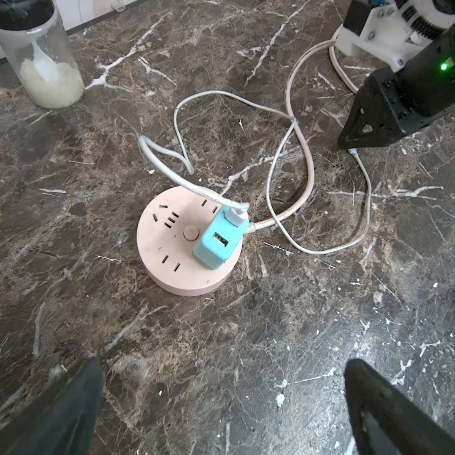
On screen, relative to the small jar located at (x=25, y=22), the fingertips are lower.
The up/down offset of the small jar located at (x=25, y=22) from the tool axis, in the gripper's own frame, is 138 mm up.
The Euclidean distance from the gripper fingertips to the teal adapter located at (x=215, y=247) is 101 mm.
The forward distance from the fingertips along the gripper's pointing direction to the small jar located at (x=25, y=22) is 224 mm.
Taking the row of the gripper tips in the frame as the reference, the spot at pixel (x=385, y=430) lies below it.
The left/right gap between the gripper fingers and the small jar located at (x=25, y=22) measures 178 mm to the left.
